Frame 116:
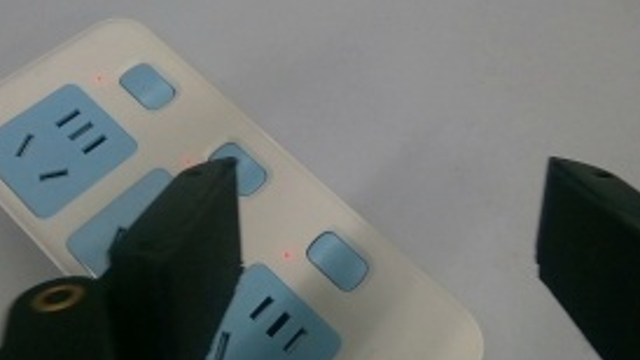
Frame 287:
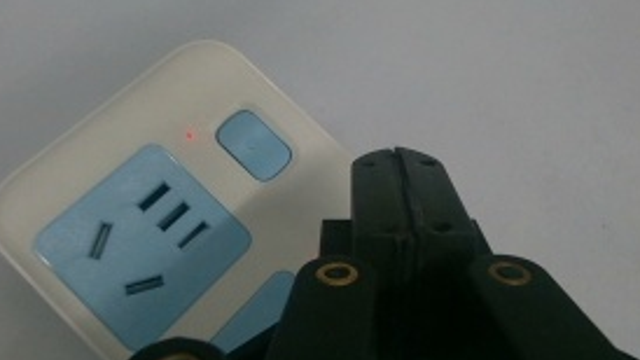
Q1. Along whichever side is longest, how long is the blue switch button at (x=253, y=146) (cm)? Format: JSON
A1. {"estimate_cm": 1.8}

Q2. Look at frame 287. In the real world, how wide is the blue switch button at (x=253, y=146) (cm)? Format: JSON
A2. {"estimate_cm": 1.1}

